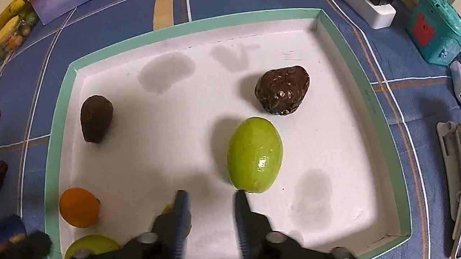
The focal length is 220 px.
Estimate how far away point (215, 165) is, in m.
0.170
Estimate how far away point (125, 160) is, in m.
0.184
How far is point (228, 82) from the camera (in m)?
0.196
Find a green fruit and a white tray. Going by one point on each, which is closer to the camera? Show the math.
Green fruit: at (255, 155), depth ≈ 13.2 cm
White tray: at (332, 29), depth ≈ 17.4 cm
Depths: 13.2 < 17.4
Answer: green fruit
